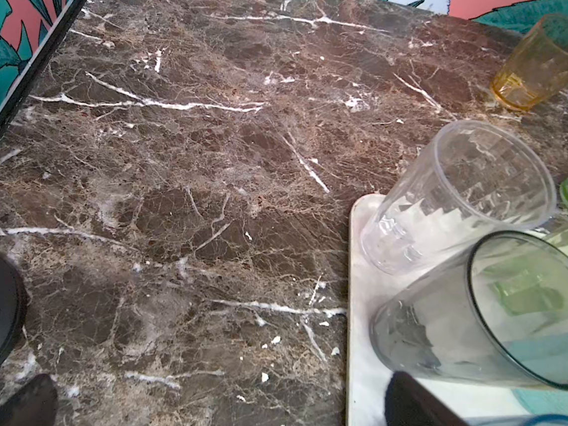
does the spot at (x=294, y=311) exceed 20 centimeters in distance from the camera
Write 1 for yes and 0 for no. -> 1
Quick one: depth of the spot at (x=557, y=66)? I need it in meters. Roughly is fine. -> About 0.48 meters.
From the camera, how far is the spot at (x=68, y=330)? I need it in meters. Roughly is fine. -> The depth is 0.26 meters.
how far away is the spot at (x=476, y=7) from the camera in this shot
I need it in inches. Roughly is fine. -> The camera is 25 inches from the spot at (x=476, y=7).
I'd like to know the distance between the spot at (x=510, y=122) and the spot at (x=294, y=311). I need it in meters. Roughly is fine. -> Best guess: 0.41 meters.
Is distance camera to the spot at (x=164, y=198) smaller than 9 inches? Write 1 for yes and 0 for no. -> 0
